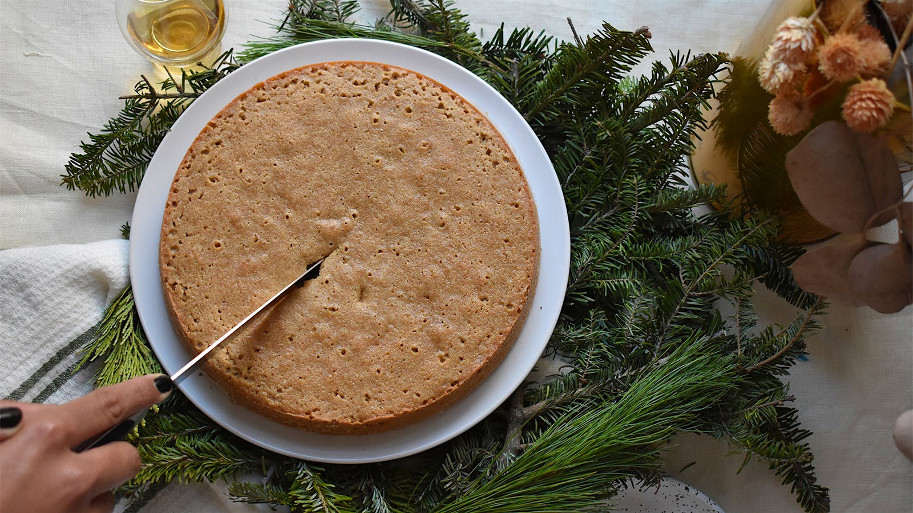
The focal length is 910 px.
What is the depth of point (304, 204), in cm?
57.5
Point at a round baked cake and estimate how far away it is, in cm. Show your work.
Position in the image: (374, 237)
Edge pixels: (168, 199), (532, 292)
Size in pixels = sqrt((532 - 168)^2 + (292 - 199)^2) = 376 px
Physical size ≈ 23.7 cm
Depth = focal length * physical size / size in pixels = 910 * 23.7 / 376 = 57.4 cm
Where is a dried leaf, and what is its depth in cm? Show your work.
Position in the image: (844, 176)
Edge pixels: (795, 147), (890, 204)
Size in pixels = sqrt((890 - 795)^2 + (204 - 147)^2) = 111 px
Physical size ≈ 5.7 cm
Depth = focal length * physical size / size in pixels = 910 * 5.7 / 111 = 46.7 cm
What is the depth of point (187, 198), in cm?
57.4
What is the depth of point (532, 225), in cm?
57.6
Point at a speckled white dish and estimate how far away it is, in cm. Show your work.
Position in the image: (407, 434)
Edge pixels: (130, 265), (568, 247)
Size in pixels = sqrt((568 - 130)^2 + (265 - 247)^2) = 438 px
Physical size ≈ 28.3 cm
Depth = focal length * physical size / size in pixels = 910 * 28.3 / 438 = 58.8 cm
